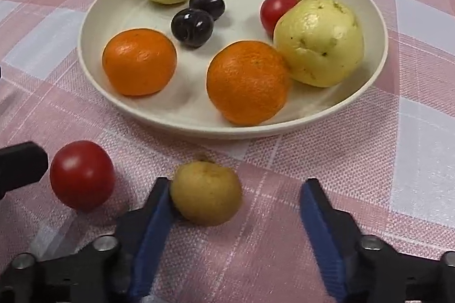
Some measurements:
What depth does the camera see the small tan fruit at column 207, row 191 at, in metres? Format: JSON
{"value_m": 0.104}
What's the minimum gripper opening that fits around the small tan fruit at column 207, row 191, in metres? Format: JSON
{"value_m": 0.029}
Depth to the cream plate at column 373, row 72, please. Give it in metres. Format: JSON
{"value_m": 0.133}
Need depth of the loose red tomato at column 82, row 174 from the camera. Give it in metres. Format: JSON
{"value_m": 0.103}
